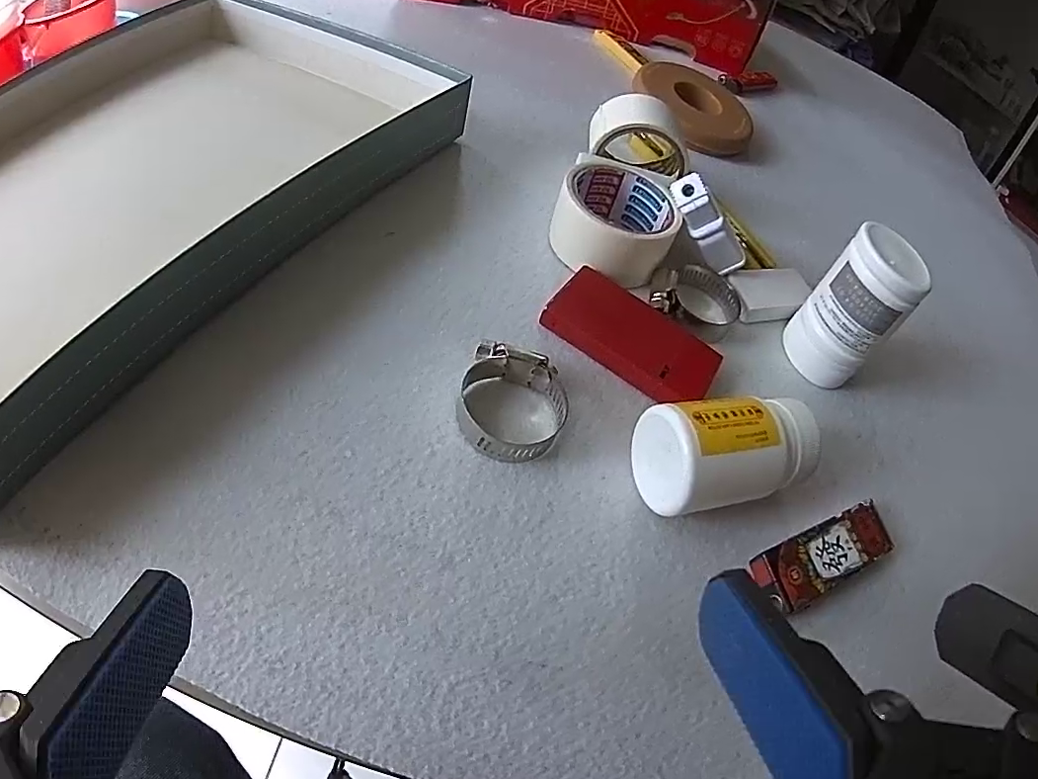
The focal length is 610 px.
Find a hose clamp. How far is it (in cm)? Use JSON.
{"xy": [513, 403], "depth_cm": 20.6}
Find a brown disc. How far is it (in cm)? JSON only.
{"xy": [692, 93], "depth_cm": 33.7}
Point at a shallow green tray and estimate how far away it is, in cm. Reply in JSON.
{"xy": [182, 312], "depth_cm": 19.2}
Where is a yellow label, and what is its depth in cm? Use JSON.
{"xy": [723, 439], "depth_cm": 16.7}
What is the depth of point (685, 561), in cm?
18.2
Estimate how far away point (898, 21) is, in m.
0.813
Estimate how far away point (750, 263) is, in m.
0.260
